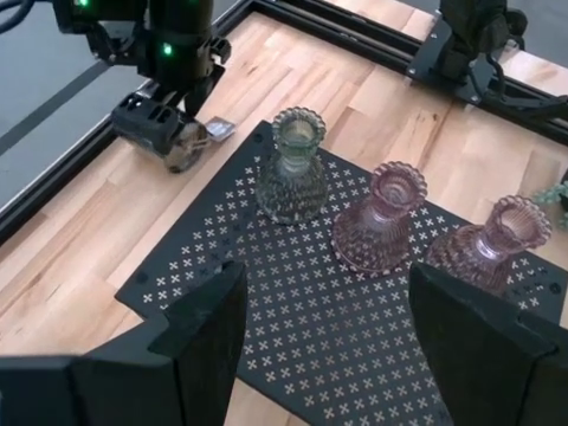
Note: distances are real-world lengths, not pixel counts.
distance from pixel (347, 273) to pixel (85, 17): 30.1 centimeters
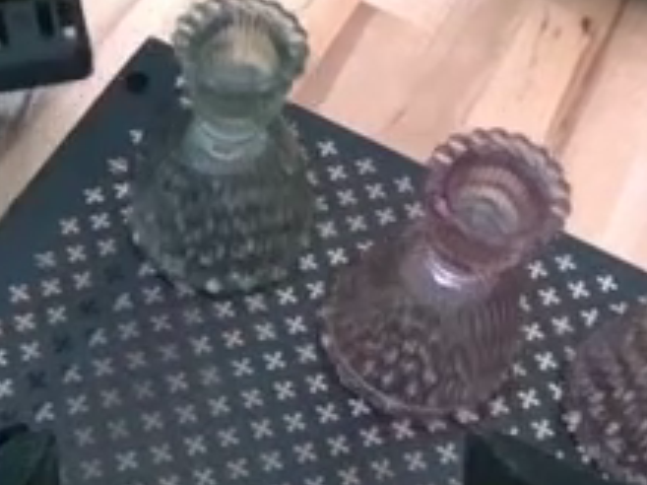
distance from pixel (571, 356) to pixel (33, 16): 25.3 centimeters
